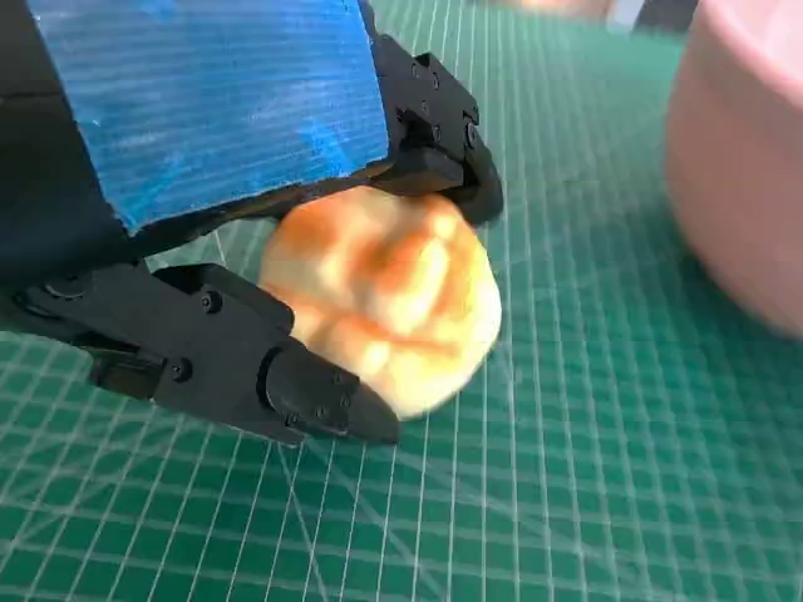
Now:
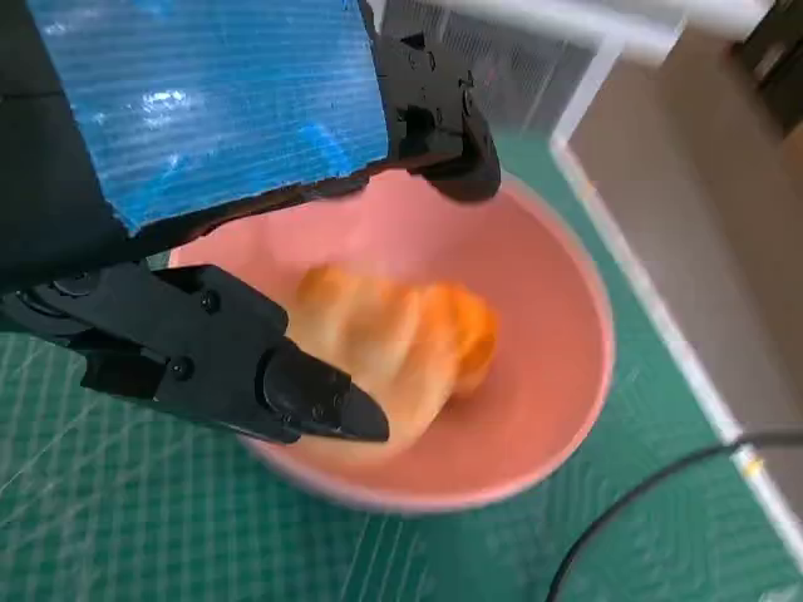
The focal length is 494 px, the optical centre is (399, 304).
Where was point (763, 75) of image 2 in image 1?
out of view
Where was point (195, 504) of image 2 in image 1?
[614, 348]
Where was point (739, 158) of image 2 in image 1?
out of view
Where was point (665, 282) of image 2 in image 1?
out of view
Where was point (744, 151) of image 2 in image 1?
out of view
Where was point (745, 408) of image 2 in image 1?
out of view
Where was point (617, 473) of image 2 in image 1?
out of view
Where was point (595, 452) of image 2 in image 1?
out of view
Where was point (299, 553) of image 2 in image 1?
[749, 437]
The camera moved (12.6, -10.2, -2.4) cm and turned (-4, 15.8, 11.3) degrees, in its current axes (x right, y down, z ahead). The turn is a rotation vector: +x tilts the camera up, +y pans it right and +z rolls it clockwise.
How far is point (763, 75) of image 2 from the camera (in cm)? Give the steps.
In image 1: out of view, so can't triangulate
Depth ≈ 234.3 cm
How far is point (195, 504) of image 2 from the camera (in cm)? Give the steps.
In image 1: (614, 348)
Lens distortion: small
Corrected for the turn = (614, 348) rotated by (4, -15.8, -11.3) degrees = (467, 285)
Parallax in x = 467 - 195 = 272 px
Pixels from centre = 467 - 399 = 68 px
Depth = (focal length · move right - pixels from centre · move ahead) / parallax = (494 · 12.6 - 68 · (-2.4)) / 272 = (6224.4 - (-163.2)) / 272 = 6387.6 / 272 = 23.5 cm
